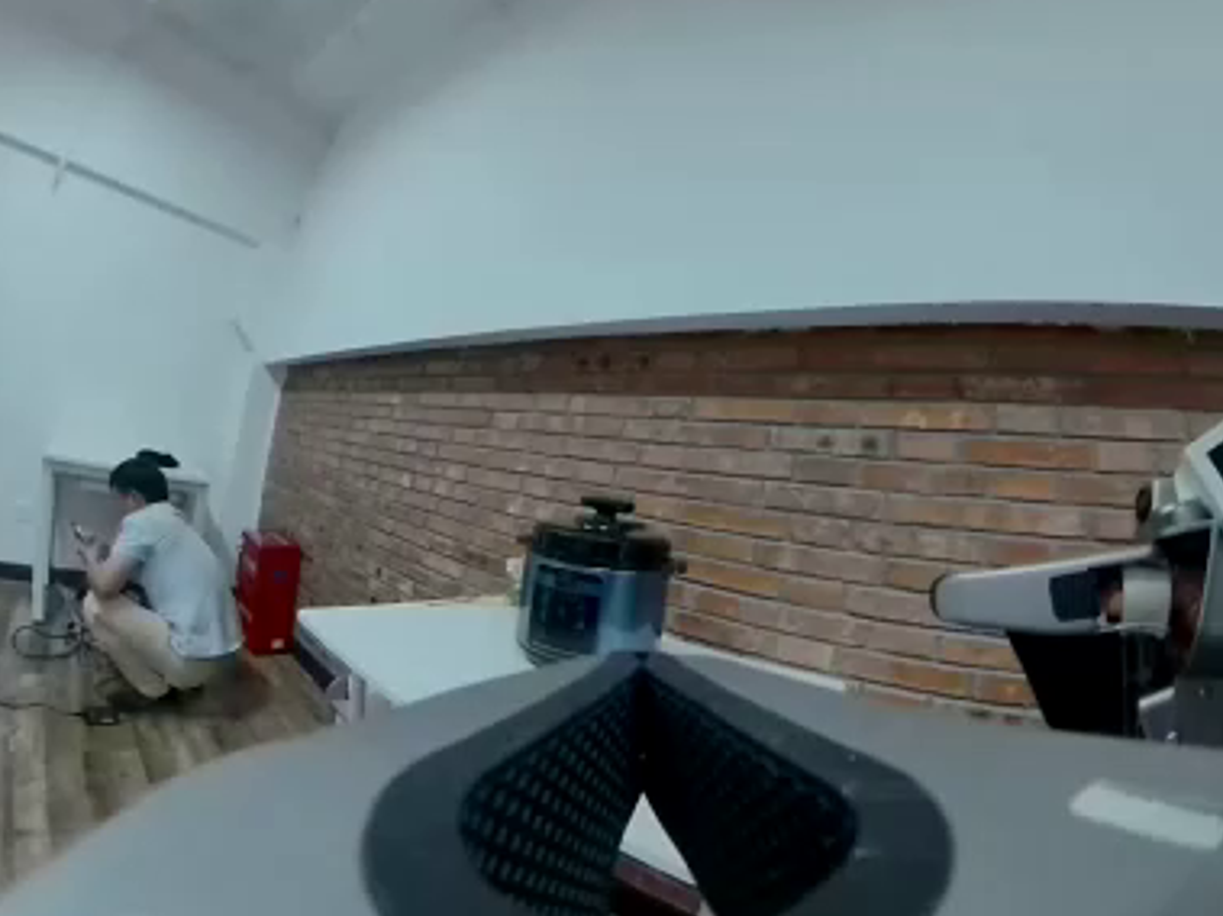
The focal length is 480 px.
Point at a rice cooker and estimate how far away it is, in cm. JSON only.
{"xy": [595, 578], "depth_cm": 70.3}
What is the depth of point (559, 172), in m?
1.325
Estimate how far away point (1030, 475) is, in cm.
71.6
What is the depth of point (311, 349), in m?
2.005
